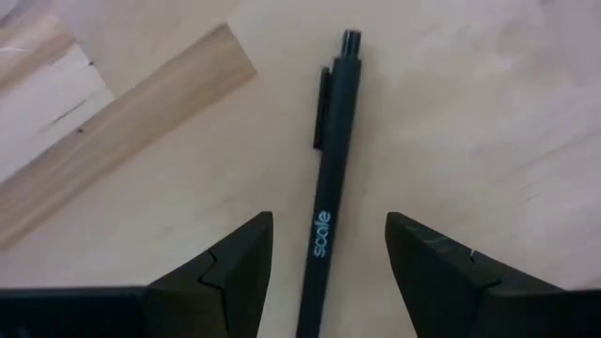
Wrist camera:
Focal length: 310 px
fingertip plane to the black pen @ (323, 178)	1.0 cm
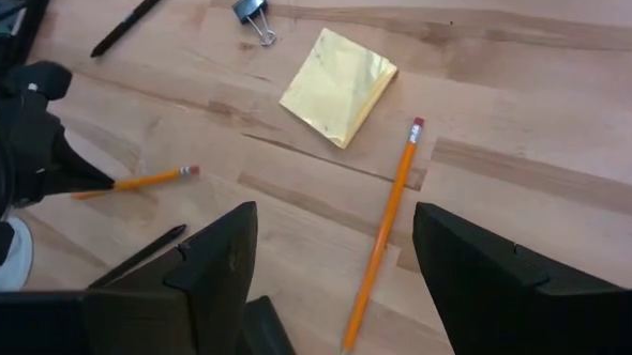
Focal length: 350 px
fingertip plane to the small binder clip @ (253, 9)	26.7 cm
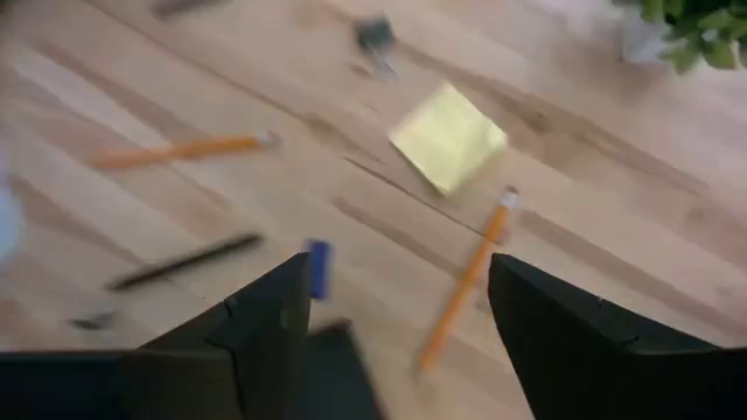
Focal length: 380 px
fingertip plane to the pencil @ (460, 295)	18.6 cm
